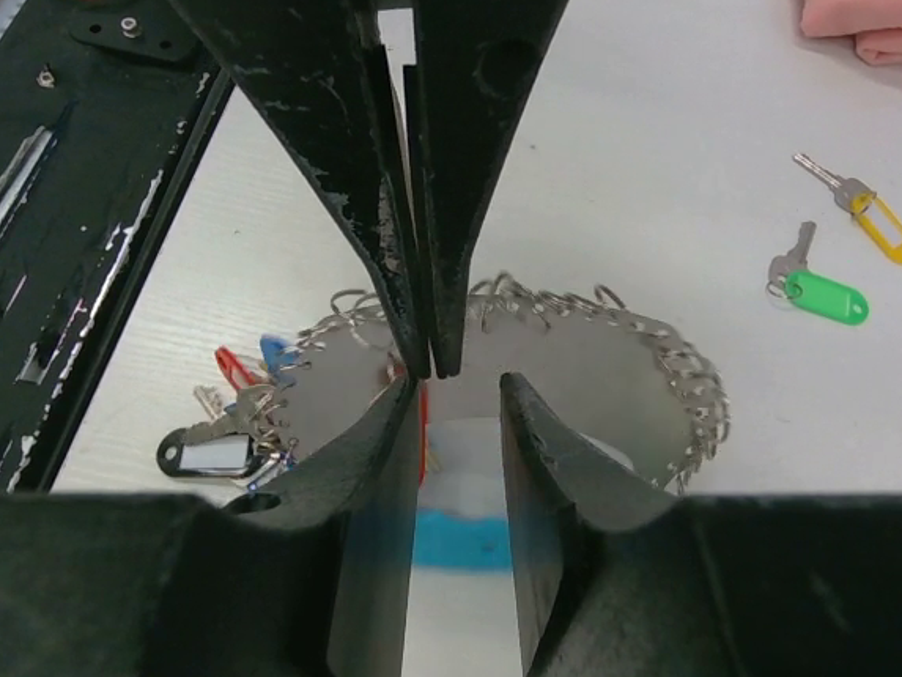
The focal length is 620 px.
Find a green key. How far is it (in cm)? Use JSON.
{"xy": [820, 296], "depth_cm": 33.1}
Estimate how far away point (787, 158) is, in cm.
37.2
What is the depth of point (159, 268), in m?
0.302
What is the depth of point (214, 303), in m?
0.298
